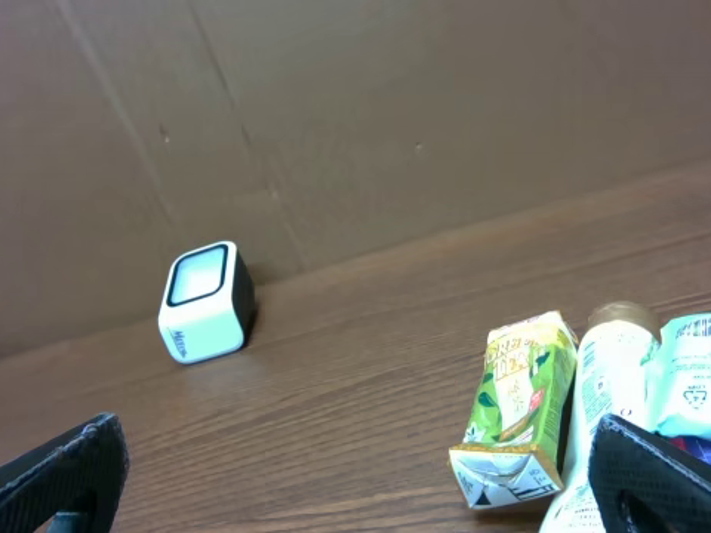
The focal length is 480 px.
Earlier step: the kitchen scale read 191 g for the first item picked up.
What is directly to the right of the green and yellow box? A white bottle or tube
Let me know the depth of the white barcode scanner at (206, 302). about 51.5 centimetres
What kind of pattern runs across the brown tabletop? Wood grain
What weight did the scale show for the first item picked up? 191 g
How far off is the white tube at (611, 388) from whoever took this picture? about 25.5 centimetres
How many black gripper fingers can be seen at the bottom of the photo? Two
